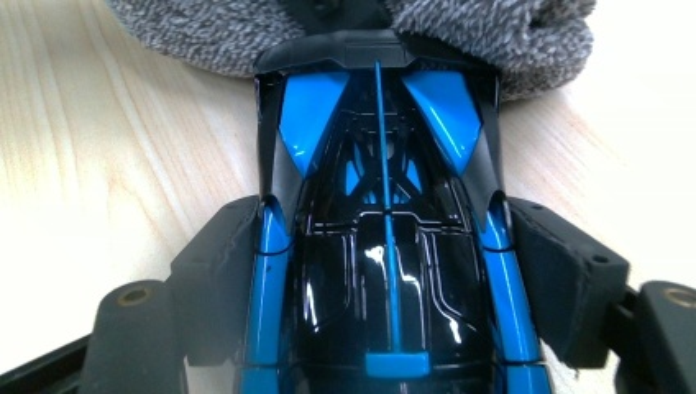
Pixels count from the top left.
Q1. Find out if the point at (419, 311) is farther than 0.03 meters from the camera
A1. Yes.

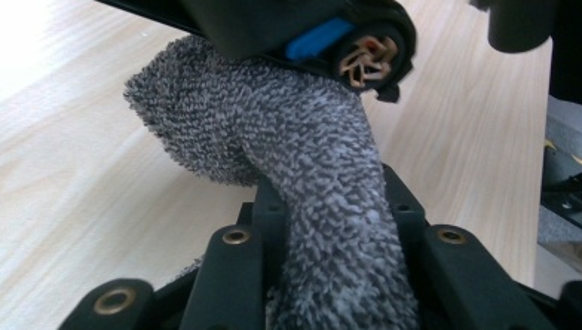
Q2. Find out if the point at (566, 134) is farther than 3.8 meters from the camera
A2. No.

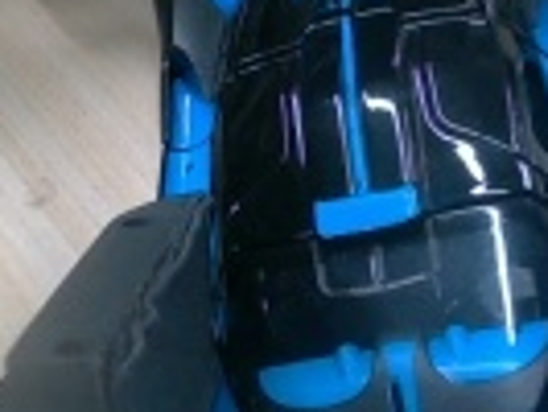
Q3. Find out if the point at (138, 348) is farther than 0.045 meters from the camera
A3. Yes.

